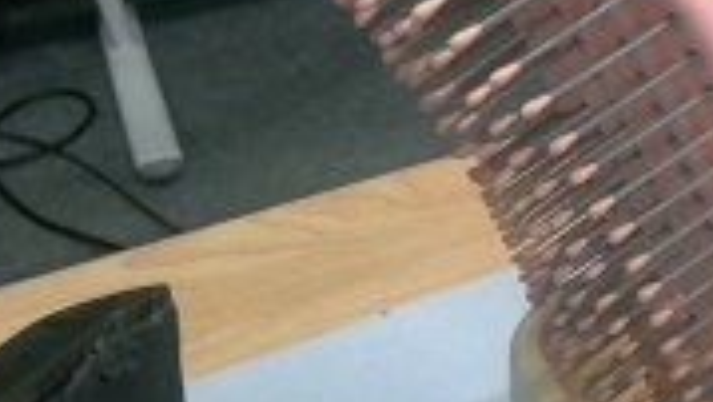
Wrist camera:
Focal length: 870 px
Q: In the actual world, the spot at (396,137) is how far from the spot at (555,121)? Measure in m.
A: 1.34 m
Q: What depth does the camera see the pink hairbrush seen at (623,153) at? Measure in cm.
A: 10 cm
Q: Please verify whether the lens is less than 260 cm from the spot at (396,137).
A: Yes
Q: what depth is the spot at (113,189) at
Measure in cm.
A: 140 cm
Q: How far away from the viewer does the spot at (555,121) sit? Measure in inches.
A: 4 in
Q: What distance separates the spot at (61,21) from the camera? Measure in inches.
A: 70 in
